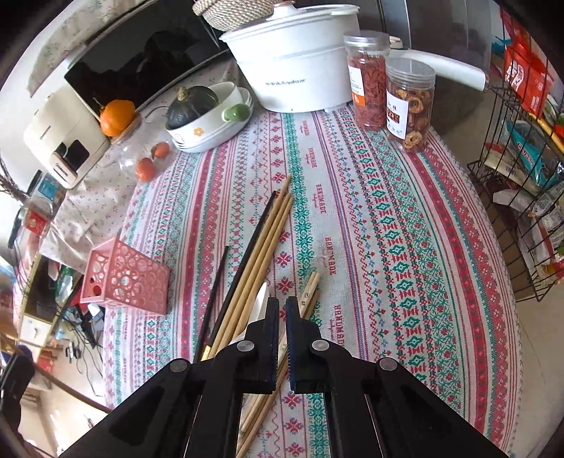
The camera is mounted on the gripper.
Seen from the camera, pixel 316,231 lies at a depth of 23 cm.
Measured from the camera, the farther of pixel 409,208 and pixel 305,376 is pixel 409,208.
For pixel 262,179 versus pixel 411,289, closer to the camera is pixel 411,289.
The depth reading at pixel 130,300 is 19 cm.
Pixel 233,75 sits 44 cm from the camera.
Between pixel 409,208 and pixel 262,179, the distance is 19 cm.
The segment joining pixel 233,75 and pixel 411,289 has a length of 62 cm.
